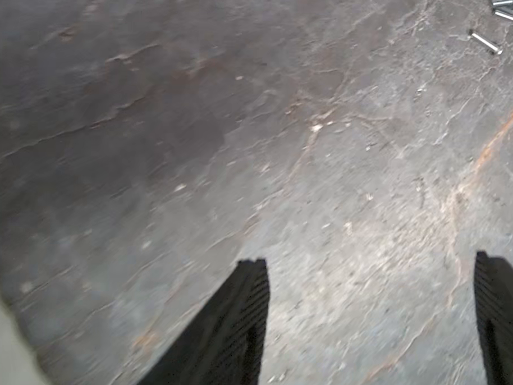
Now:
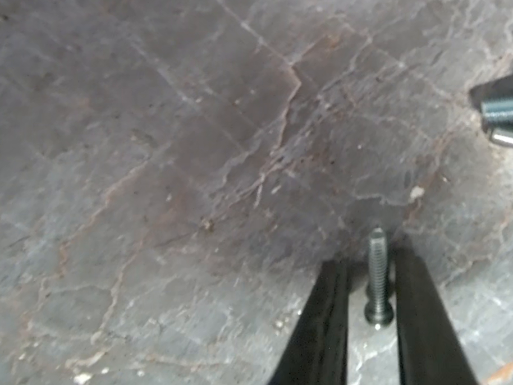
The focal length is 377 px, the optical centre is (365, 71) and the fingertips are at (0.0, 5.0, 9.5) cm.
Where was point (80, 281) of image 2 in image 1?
[331, 67]
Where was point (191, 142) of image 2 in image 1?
[392, 5]
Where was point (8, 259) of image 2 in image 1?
[301, 52]
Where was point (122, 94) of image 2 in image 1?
out of view
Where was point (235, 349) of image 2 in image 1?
[395, 111]
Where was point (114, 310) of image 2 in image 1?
[343, 84]
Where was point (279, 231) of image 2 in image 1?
[420, 48]
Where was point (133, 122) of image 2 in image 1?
out of view
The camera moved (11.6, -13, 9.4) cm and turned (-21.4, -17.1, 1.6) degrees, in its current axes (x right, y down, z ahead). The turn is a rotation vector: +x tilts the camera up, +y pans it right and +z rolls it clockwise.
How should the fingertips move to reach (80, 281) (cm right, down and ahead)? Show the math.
In image 1: (331, 67)
Lens distortion: small
Without the rotation = (331, 67) rotated by (21.4, 17.1, -1.6) degrees = (446, -85)
Shift in x = 446 - 80 = 366 px
Pixels from centre = 446 - 365 = 81 px
Depth = (focal length · move right - pixels from centre · move ahead) / shift = (377 · 11.6 - 81 · 9.4) / 366 = (4373.2 - 761.4) / 366 = 3611.8 / 366 = 9.9 cm
Right of the camera ≈ -7.5 cm
Down from the camera ≈ 5.2 cm
Offset = (right, down, depth) - fingertips = (-7.5, 5.2, 9.9) - (0.0, 5.0, 9.5) = (-7.5, 0.2, 0.4) cm
If I closed now, would that point be between the fingertips? no
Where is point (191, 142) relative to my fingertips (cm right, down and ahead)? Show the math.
In image 1: (392, 5)
Lens distortion: small
Without the rotation = (392, 5) rotated by (21.4, 17.1, -1.6) degrees = (523, -175)
Shift in x = 523 - 191 = 332 px
Pixels from centre = 523 - 365 = 158 px
Depth = (focal length · move right - pixels from centre · move ahead) / shift = (377 · 11.6 - 158 · 9.4) / 332 = (4373.2 - 1485.2) / 332 = 2888 / 332 = 8.7 cm
Right of the camera = (x - centre x) · depth / focal length = (191 - 365) · 8.7 / 377 = -4.0 cm
Down from the camera = (y - centre y) · depth / focal length = (142 - 71) · 8.7 / 377 = 1.6 cm
Offset = (right, down, depth) - fingertips = (-4.0, 1.6, 8.7) - (0.0, 5.0, 9.5) = (-4.0, -3.4, -0.8) cm
If I closed now, would that point be between the fingertips? no
